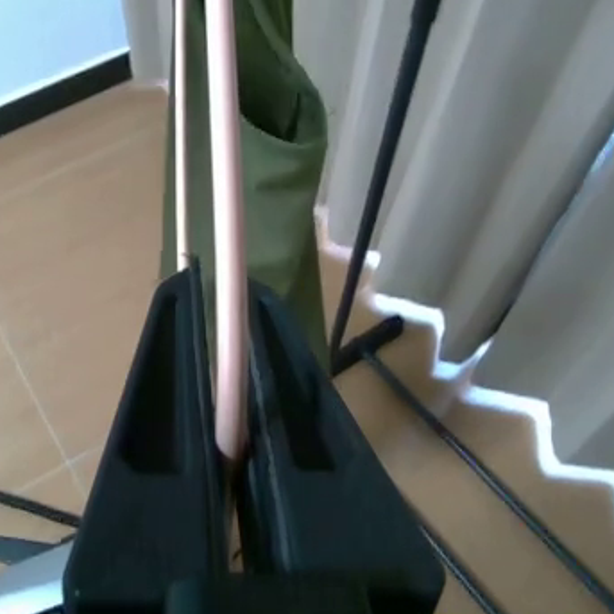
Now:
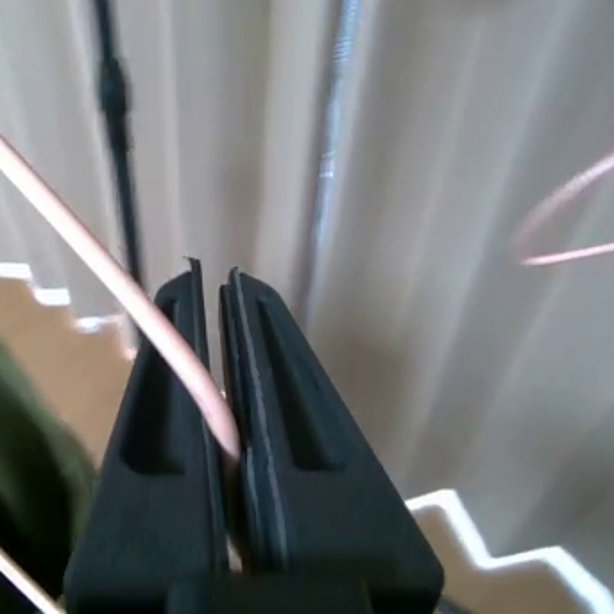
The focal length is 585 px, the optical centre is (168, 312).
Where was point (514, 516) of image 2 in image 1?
out of view
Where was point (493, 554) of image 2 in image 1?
out of view
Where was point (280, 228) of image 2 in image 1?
[551, 149]
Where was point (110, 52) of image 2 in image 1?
out of view
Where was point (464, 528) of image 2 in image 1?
out of view
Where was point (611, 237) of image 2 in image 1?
out of view
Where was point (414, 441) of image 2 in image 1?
[613, 411]
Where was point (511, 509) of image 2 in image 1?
out of view
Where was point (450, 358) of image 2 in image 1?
out of view
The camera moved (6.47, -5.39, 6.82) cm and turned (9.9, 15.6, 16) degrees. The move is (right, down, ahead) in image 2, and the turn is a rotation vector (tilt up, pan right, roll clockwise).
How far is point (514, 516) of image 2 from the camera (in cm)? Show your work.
Same point in image 1: out of view, so can't triangulate
Depth ≈ 91.4 cm
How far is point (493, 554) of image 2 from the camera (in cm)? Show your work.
Same point in image 1: out of view, so can't triangulate
Depth ≈ 100.7 cm
